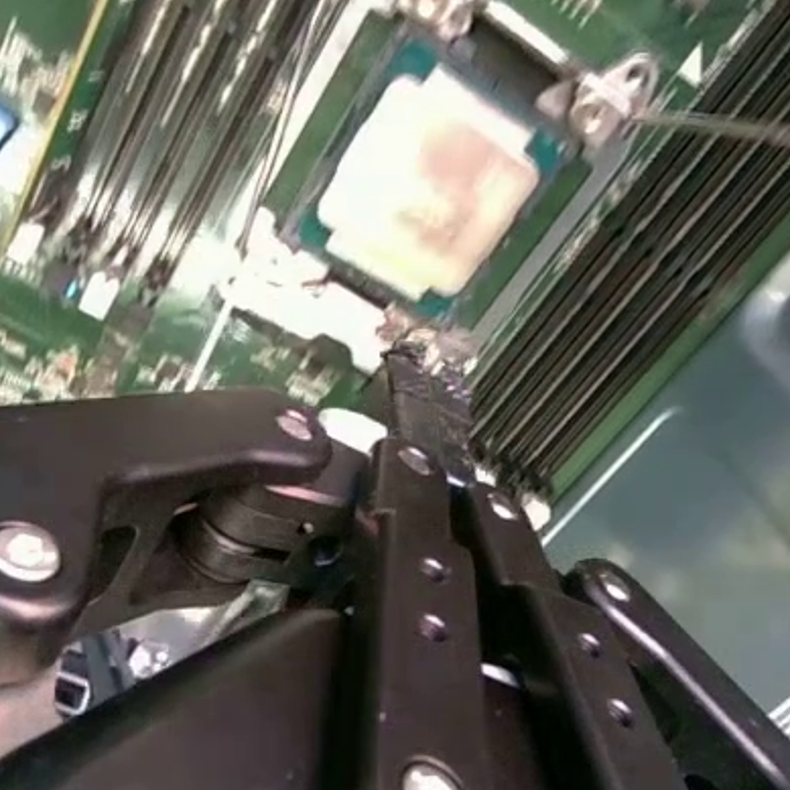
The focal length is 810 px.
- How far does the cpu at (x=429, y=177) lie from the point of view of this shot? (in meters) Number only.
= 0.192
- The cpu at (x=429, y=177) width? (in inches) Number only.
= 1.7
